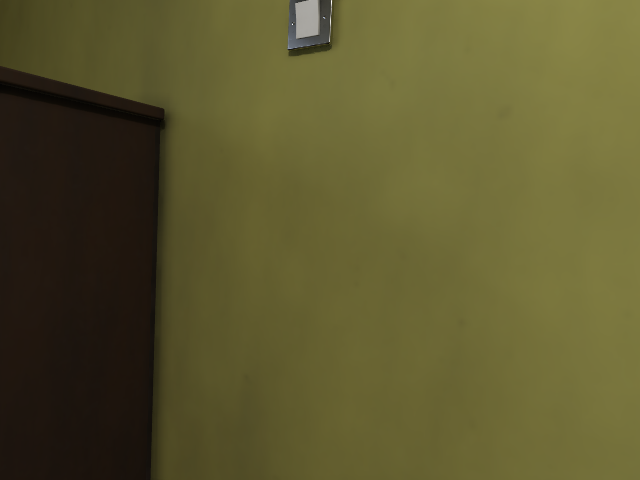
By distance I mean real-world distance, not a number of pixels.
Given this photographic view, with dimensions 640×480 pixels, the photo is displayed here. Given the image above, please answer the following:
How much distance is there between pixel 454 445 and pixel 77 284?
2.256 ft

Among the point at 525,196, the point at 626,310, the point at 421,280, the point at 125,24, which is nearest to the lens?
the point at 626,310

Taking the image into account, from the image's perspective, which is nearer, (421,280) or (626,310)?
(626,310)

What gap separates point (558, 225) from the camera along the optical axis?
1.955 feet

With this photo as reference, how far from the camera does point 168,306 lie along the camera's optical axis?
0.988 meters

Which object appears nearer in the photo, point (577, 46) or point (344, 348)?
point (577, 46)

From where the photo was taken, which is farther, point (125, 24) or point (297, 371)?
point (125, 24)

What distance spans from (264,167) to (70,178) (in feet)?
1.109

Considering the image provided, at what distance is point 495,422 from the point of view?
643 mm

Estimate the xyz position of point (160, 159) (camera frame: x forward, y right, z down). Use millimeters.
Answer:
(989, -336, -170)

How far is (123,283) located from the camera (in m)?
0.926

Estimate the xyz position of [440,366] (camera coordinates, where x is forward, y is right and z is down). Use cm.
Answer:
(68.2, 17.5, 18.4)

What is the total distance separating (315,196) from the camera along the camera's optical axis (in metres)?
0.788

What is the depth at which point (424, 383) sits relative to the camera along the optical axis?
69.5 centimetres

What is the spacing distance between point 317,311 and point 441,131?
35.0cm

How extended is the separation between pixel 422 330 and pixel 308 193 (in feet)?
0.955

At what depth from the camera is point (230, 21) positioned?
0.877 metres

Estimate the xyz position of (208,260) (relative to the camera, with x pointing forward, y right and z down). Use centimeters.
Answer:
(92.3, -21.9, 4.0)

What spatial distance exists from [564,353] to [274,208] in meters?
0.500

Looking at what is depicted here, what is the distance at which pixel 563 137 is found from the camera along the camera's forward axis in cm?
59.0

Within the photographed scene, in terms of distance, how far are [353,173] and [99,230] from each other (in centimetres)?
48.9

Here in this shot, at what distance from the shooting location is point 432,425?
2.266 ft

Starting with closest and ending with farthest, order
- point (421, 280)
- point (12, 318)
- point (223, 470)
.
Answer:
point (421, 280) → point (12, 318) → point (223, 470)
